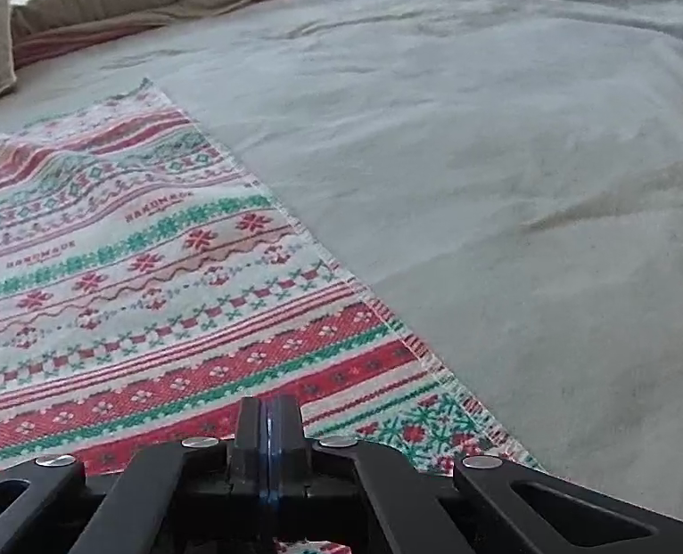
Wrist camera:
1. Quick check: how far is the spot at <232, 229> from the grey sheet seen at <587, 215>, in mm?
Close to 169 mm.
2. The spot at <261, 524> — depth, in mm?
It's about 89 mm away.
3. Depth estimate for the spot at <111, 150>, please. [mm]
Depth: 439 mm.
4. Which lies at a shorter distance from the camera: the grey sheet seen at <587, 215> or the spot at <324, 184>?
Should be the grey sheet seen at <587, 215>.
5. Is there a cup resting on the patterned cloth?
No, there is no cup on the cloth.
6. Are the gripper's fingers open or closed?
Closed together
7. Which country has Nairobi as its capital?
Kenya
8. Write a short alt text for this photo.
A black gripper above a red, green and white patterned cloth spread on a pale grey sheet.
